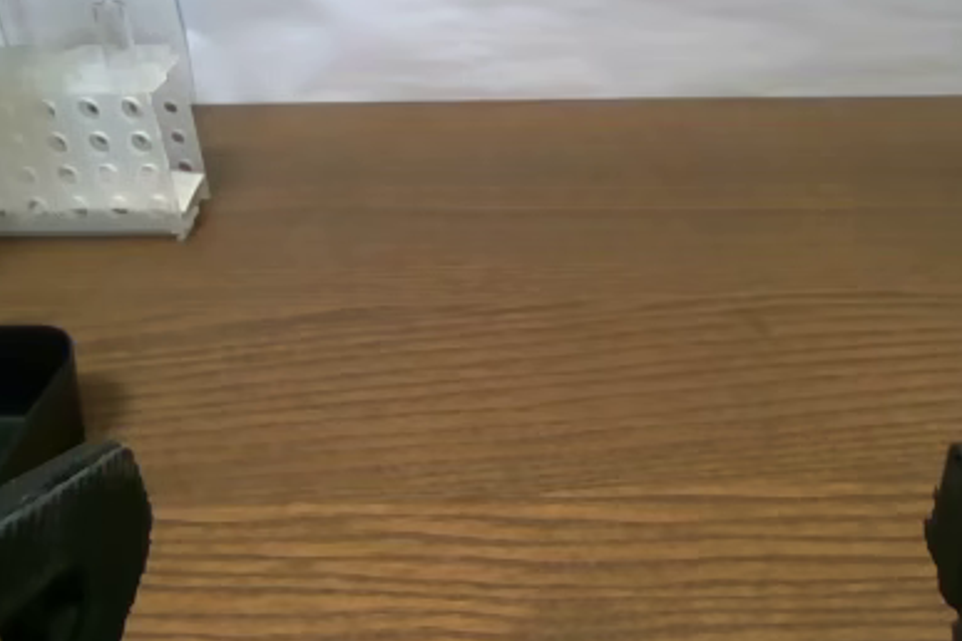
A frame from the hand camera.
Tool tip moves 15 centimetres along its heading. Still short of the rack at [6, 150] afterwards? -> Yes.
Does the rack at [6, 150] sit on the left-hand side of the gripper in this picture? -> Yes.
